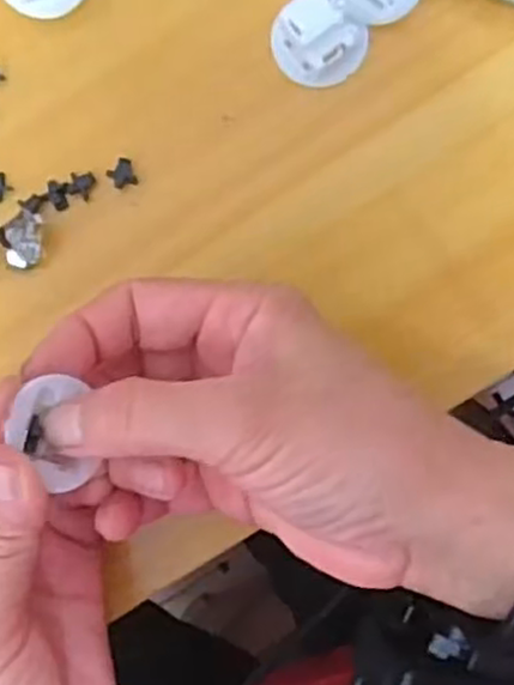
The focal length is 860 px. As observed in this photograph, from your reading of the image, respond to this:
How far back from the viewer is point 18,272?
0.310 m

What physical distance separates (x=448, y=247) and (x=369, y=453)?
0.115 m

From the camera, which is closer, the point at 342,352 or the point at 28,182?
the point at 342,352

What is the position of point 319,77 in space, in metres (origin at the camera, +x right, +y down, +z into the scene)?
(0.022, -0.092, 0.305)

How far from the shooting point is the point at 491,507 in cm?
21.6

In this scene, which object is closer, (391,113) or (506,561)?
(506,561)

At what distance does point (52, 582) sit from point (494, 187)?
20.0cm

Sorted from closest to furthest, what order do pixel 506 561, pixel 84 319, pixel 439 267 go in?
pixel 506 561, pixel 84 319, pixel 439 267

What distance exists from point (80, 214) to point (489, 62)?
0.153 meters

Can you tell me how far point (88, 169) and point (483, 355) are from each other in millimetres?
154

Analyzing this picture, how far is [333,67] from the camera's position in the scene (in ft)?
0.995

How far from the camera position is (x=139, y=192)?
1.020 feet

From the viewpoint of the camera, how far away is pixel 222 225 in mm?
309

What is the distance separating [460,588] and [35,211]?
0.634 ft

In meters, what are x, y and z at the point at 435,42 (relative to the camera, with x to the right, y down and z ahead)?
(0.062, -0.104, 0.306)

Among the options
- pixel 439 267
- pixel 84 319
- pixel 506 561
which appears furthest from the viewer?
pixel 439 267

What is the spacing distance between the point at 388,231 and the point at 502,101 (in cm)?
5.9

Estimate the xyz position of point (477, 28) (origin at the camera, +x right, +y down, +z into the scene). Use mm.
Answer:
(76, -109, 306)

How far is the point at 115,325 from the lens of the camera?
0.255m

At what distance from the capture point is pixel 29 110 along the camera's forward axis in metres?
0.314

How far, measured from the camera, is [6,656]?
0.230m

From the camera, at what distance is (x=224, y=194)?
0.309m

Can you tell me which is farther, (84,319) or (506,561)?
(84,319)
